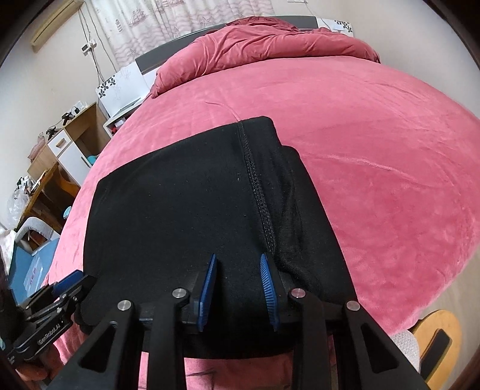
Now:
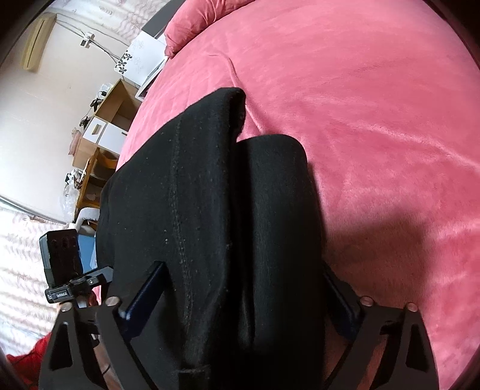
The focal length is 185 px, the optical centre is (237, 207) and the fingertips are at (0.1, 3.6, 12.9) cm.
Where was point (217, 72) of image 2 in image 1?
[220, 116]
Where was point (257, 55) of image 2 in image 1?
[255, 113]
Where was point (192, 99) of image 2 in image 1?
[197, 130]
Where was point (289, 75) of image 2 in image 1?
[280, 127]
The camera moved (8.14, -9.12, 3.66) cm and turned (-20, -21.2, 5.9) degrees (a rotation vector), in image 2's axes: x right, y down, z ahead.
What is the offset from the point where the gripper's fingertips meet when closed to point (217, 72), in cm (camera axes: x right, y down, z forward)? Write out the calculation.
In image 1: (220, 116)
Lens distortion: too large to triangulate
Estimated depth ≈ 20.8 cm
Right of the camera ≈ -2.9 cm
Down from the camera ≈ -19.0 cm
Offset = (right, down, depth) − fingertips = (-2.9, -19.0, 20.8) − (0.1, 3.6, 12.9) = (-3.0, -22.6, 7.9) cm
Between the fingers? no
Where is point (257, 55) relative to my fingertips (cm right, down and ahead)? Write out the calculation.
In image 1: (255, 113)
Lens distortion: too large to triangulate
Estimated depth ≈ 16.3 cm
Right of the camera ≈ 2.3 cm
Down from the camera ≈ -17.9 cm
Offset = (right, down, depth) − fingertips = (2.3, -17.9, 16.3) − (0.1, 3.6, 12.9) = (2.2, -21.5, 3.4) cm
Between the fingers? no
